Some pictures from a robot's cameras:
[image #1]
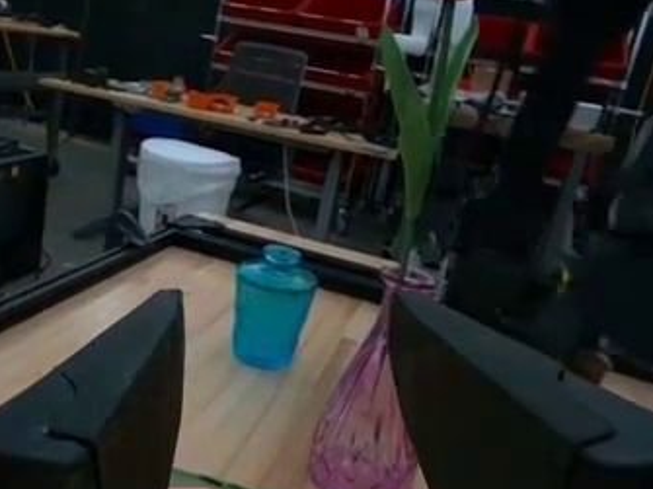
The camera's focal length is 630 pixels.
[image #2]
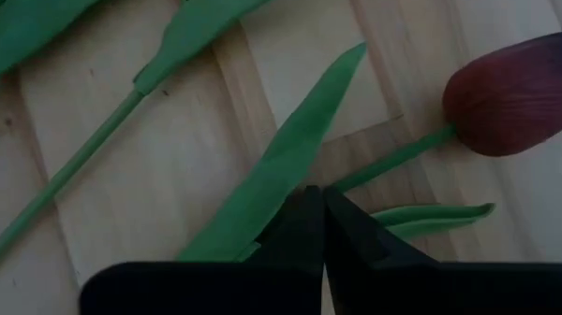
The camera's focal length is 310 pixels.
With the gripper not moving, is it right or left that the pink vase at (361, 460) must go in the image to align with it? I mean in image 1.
left

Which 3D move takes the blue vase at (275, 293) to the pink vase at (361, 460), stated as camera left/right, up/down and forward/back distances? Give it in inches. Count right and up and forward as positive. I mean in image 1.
(1.8, -3.5, -4.8)

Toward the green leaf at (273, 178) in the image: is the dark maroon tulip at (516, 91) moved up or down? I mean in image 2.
down

